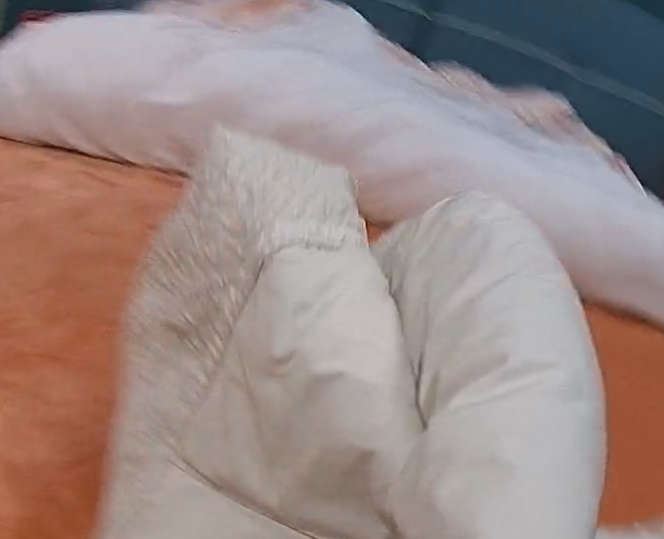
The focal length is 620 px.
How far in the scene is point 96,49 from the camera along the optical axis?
2.932 ft

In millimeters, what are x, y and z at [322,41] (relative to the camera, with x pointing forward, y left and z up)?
(1251, 43, 485)

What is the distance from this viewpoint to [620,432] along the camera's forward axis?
59.2 centimetres

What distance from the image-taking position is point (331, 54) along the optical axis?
3.444 ft

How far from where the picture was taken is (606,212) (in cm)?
90.0

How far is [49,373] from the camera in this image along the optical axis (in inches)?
18.45

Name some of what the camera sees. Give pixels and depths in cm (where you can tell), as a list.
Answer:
- cream quilted coat (311, 402)
- pale pink duvet (311, 93): 89.4 cm
- fleecy collar (261, 182)

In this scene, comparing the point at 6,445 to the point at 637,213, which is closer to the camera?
the point at 6,445

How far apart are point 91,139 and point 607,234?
814 millimetres

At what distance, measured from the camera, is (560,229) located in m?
0.88

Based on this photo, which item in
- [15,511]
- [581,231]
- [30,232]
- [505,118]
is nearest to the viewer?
[15,511]

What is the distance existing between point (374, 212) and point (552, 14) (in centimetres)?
116.3

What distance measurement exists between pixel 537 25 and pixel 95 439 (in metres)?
1.68

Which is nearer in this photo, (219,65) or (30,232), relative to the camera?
(30,232)

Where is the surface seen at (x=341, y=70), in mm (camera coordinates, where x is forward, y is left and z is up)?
(944, -1, 316)

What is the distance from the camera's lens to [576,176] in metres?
0.97

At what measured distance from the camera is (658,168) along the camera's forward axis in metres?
1.77

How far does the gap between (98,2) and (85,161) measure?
0.99m
